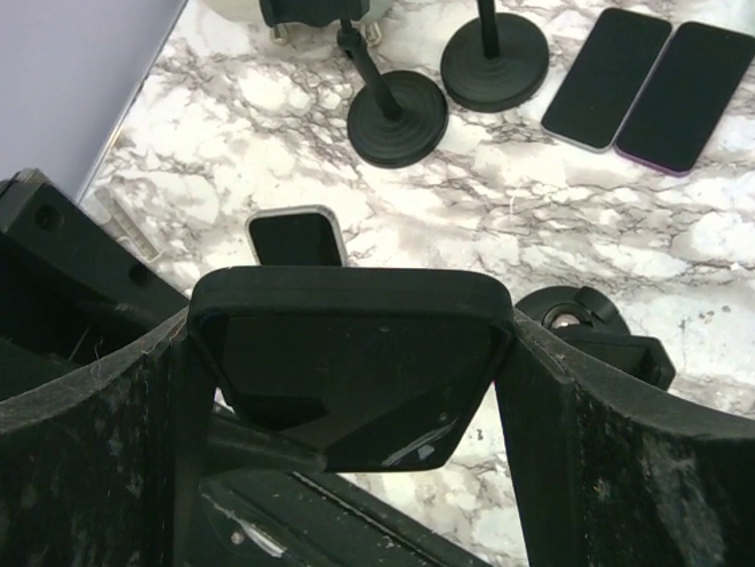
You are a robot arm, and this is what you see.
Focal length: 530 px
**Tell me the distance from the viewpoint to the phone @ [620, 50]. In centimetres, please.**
50.4 cm from the camera.

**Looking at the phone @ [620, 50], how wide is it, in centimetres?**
I'd put it at 6.7 cm.

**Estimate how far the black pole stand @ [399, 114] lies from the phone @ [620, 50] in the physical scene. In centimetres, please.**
Roughly 22.5 cm.

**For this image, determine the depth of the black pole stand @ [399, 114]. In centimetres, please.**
55.2 cm or so.

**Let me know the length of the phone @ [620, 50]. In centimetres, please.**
14.5 cm or so.

